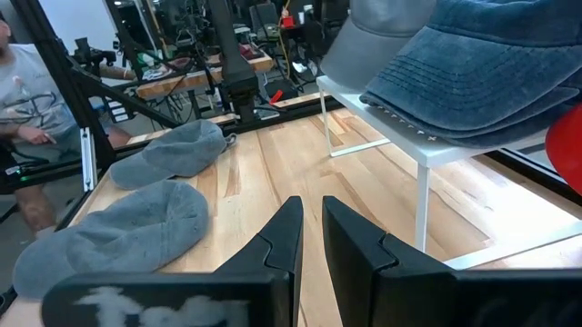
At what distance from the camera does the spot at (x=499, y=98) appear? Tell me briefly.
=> 214 mm.
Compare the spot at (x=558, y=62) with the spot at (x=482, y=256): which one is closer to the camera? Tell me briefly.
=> The spot at (x=558, y=62) sits closer.
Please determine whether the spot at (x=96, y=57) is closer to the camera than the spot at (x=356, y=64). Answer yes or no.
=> no
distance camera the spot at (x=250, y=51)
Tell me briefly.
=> 1970 mm, roughly.
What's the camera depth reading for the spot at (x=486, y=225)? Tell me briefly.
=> The depth is 360 mm.
